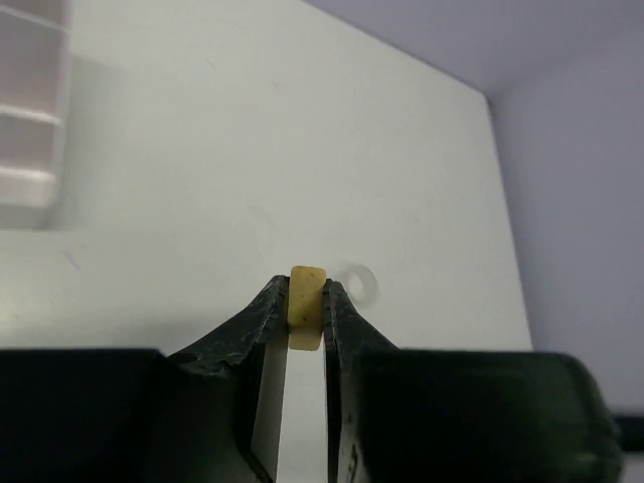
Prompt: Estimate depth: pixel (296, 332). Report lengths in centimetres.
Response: 13.2 cm

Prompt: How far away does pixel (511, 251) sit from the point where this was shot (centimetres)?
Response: 74.1 cm

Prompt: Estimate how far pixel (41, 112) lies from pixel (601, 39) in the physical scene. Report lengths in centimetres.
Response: 79.8 cm

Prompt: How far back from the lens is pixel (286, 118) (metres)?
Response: 0.468 m

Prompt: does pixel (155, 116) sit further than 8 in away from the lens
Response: Yes

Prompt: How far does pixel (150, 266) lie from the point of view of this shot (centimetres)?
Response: 34.0 cm

